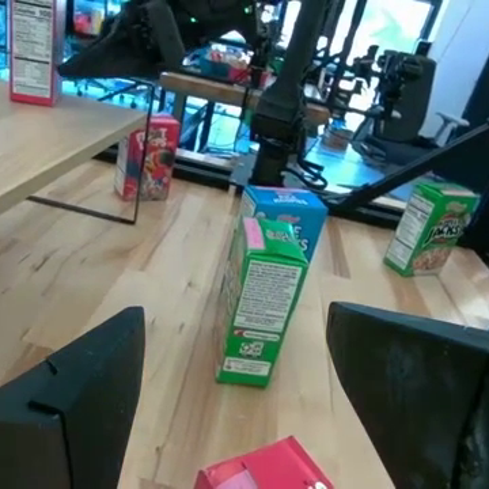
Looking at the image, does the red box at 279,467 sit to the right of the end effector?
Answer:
Yes.
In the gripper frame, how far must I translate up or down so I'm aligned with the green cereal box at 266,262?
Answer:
5.8 cm down.
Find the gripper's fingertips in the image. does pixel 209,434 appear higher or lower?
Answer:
Lower.
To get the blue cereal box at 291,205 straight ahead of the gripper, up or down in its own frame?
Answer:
Down.
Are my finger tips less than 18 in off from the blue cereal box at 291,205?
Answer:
Yes.
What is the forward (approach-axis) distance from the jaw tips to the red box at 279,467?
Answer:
Approximately 2.0 cm.
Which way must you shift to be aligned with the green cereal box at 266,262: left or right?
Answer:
Right.
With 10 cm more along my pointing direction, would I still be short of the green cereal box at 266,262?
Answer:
Yes.
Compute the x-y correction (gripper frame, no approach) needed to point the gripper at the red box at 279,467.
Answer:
1.9 cm right; 6.8 cm down.
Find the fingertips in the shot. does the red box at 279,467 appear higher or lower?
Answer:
Lower.
